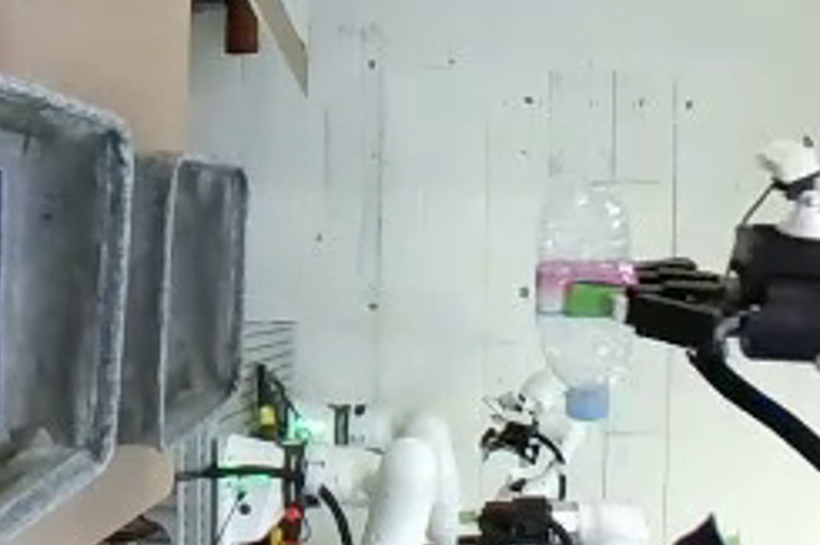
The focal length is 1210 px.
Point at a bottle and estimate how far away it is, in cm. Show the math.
Pixel: (580, 279)
Edges: (537, 300), (624, 300)
Size in the image = 624 - 537 = 87 px
Actual size: about 5.8 cm
Distance from the camera = focal length * actual size / size in the image = 1210 * 5.8 / 87 = 80.7 cm
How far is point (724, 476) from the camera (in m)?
3.28
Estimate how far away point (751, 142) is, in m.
3.32
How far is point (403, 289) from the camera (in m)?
3.45
